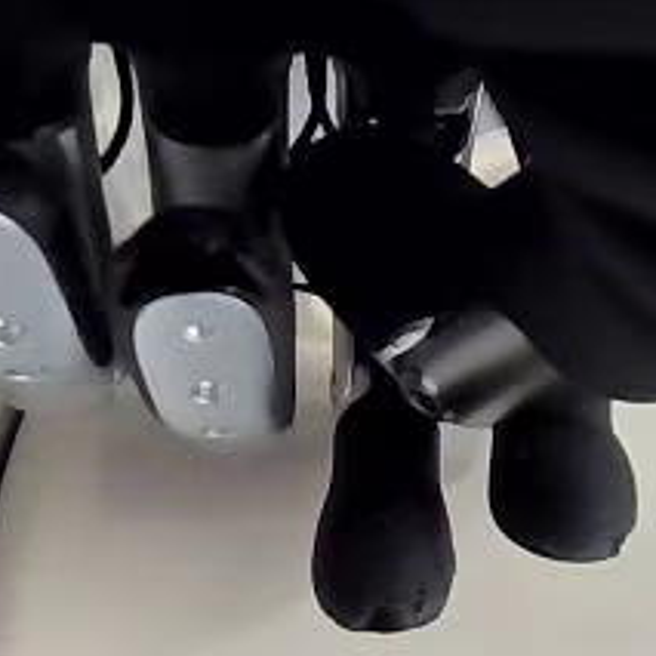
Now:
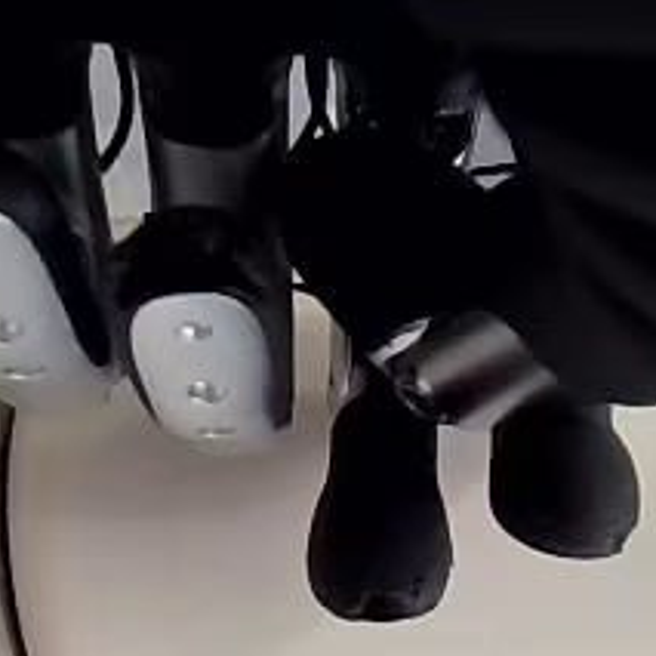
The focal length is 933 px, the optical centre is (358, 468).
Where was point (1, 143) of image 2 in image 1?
on the gripper
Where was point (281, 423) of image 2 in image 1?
on the gripper
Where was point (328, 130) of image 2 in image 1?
on the gripper
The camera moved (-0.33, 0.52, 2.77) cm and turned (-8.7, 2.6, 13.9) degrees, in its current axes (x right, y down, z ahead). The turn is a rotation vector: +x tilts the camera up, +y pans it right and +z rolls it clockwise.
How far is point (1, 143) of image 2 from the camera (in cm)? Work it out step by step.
Match in image 1: it moves with the camera, so can't triangulate
Depth ≈ 8.8 cm
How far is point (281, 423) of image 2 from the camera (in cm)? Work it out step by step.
Match in image 1: it moves with the camera, so can't triangulate
Depth ≈ 12.1 cm
